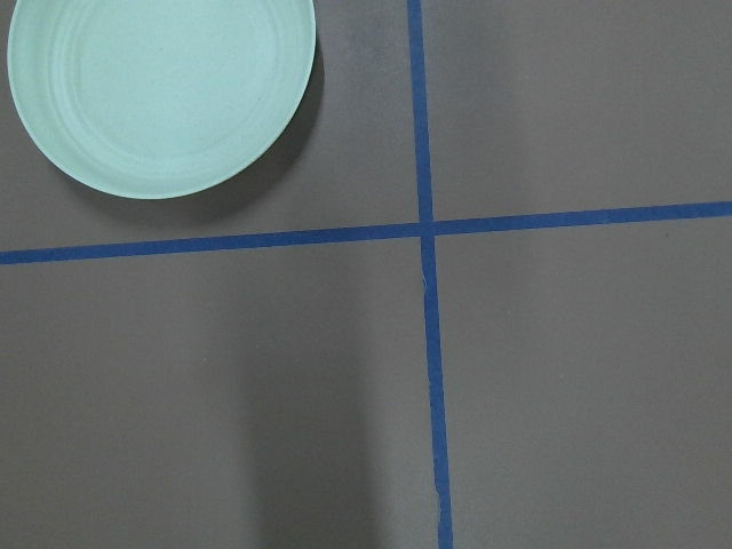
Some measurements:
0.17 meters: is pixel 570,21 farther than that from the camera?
yes
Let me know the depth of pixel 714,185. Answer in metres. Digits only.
0.368
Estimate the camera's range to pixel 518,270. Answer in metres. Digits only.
0.376
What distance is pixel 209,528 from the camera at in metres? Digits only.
0.384
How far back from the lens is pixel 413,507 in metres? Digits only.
0.373
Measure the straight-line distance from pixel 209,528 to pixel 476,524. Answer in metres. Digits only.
0.192
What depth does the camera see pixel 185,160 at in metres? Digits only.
0.392
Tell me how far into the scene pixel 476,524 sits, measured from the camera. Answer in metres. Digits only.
0.369
